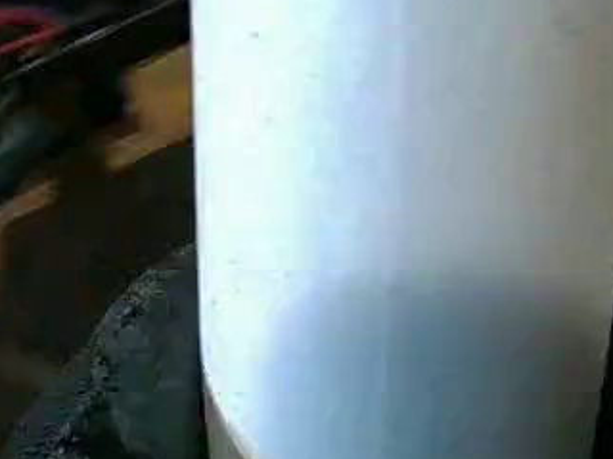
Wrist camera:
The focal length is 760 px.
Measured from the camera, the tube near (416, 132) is 5.7 cm away.
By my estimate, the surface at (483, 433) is 6.5 cm from the camera.
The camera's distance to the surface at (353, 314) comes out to 6.2 cm.
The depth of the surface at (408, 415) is 6.4 cm.
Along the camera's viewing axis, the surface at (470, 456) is 6.6 cm out.
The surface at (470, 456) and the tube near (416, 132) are 2.9 cm apart.
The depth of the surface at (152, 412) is 7.0 cm.
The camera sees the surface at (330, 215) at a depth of 6.0 cm.
